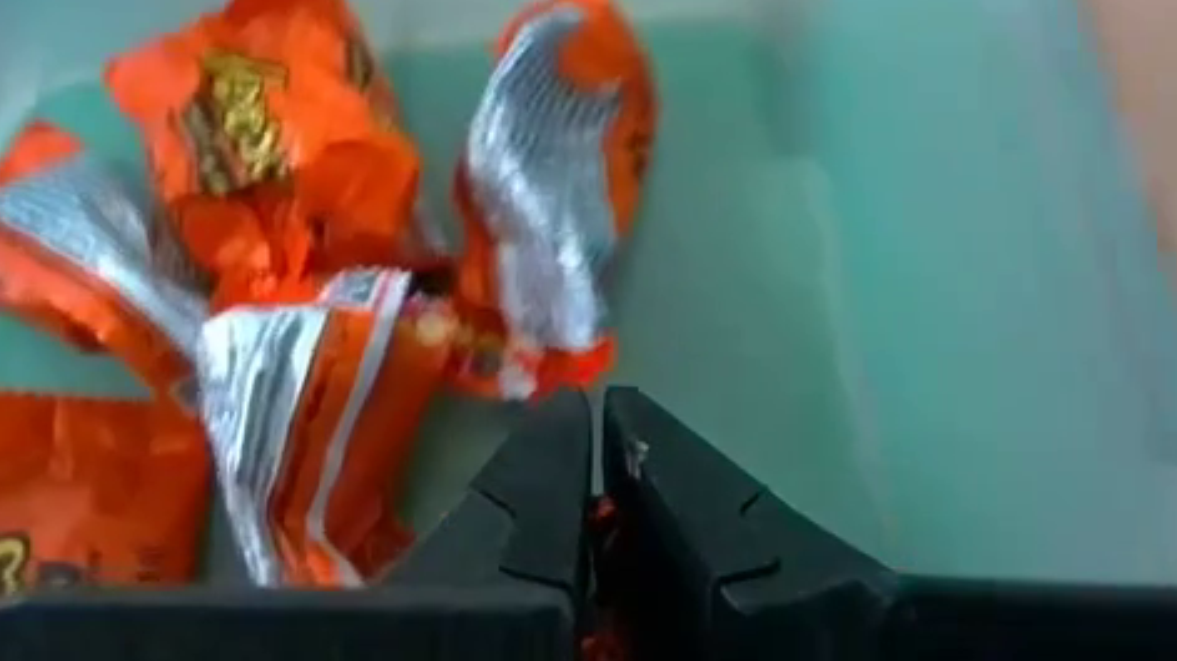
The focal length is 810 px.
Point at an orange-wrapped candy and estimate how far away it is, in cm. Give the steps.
Pixel: (255, 93)
Edge pixels: (159, 191), (388, 85)
Span in pixels = √((388 − 159)² + (191 − 85)²) = 252 px
Physical span ≈ 4.3 cm
Distance from the camera = focal length × physical span ÷ span in pixels = 810 × 4.3 ÷ 252 = 13.8 cm
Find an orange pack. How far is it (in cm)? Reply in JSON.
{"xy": [61, 253], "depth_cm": 13.3}
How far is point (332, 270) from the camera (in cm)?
12.9
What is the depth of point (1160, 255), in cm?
14.3
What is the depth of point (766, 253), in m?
0.150
